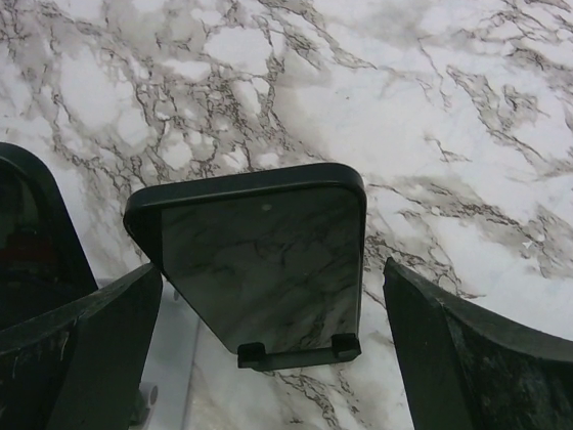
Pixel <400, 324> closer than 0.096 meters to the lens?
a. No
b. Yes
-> a.
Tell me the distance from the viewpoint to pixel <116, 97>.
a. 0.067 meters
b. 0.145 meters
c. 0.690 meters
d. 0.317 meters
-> d.
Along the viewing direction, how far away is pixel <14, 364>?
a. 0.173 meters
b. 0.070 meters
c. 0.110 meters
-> b.
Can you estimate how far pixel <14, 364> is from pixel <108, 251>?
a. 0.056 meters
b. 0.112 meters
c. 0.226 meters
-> c.
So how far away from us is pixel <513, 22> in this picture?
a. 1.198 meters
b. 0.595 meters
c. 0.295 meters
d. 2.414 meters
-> c.
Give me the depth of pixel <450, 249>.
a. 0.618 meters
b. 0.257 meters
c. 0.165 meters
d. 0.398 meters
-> b.
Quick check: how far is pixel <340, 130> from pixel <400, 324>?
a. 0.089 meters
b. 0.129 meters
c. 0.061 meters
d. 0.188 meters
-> d.
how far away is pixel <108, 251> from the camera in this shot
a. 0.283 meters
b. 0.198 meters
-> a.
